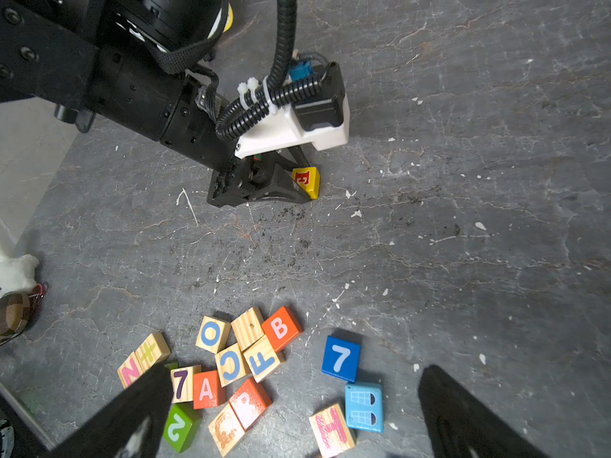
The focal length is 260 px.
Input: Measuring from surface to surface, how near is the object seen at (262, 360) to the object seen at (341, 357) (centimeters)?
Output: 3.9 centimetres
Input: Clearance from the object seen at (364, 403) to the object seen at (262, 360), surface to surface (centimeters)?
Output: 6.1 centimetres
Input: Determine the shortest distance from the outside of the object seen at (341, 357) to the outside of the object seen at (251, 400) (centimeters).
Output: 6.0 centimetres
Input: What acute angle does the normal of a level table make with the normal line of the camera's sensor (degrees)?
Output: 26 degrees
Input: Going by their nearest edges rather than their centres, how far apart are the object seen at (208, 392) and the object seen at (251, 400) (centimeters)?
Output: 1.5 centimetres
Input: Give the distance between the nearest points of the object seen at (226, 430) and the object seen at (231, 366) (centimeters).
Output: 1.7 centimetres
